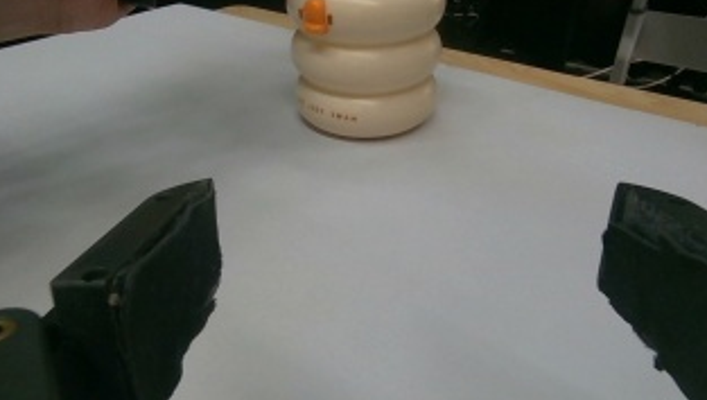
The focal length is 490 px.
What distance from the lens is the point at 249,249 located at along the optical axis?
24.6 cm

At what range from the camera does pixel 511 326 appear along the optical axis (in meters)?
0.205

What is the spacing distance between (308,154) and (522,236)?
0.469 feet

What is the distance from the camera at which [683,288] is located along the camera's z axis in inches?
2.84

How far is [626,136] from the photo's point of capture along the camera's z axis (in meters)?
0.333

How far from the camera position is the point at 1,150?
1.082ft

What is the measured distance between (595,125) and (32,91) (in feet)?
1.477

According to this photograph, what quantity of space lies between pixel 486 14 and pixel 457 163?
6.011 ft

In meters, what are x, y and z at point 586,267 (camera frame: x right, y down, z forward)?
(0.110, 0.032, 0.232)

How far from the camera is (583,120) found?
353mm

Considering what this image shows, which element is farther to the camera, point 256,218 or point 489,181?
point 489,181

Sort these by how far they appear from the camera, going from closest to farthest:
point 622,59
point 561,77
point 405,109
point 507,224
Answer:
point 507,224 → point 405,109 → point 561,77 → point 622,59

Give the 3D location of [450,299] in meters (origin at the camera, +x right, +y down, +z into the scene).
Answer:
(0.043, 0.044, 0.217)

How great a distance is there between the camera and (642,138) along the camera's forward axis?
0.331 meters

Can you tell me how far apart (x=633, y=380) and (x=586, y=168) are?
0.153m

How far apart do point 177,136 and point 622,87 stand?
39.6 cm

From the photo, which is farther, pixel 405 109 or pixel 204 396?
pixel 405 109

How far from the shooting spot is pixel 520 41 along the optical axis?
1926mm

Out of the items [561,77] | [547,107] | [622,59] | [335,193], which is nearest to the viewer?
[335,193]

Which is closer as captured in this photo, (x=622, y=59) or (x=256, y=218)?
(x=256, y=218)

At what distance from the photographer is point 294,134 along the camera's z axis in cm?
34.2

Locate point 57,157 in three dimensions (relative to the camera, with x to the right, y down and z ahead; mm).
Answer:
(-193, -28, 322)

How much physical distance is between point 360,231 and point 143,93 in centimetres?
25.2
